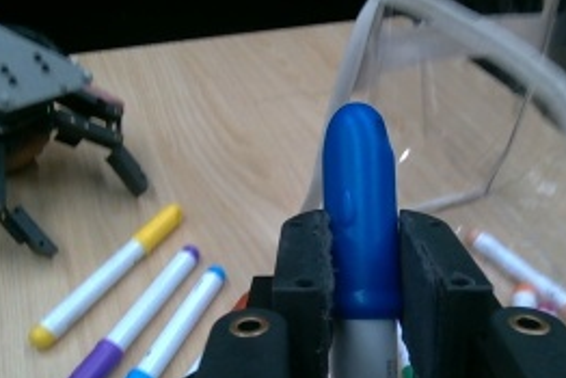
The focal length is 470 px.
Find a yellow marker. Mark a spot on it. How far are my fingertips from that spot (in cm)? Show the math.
Where the fingertips would meet: pixel (360, 252), depth ≈ 11.2 cm
Yellow marker: pixel (46, 333), depth ≈ 28.1 cm
Forward = object depth - fingertip depth = 28.1 - 11.2 = 16.9 cm
Right of the fingertips ≈ -17.5 cm
Down from the fingertips ≈ 6.2 cm
Distance = √(forward² + right² + down²) = √(16.9² + (-17.5)² + 6.2²) = 25.1 cm
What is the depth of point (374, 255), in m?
0.102
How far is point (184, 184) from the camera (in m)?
0.403
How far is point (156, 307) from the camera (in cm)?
30.6
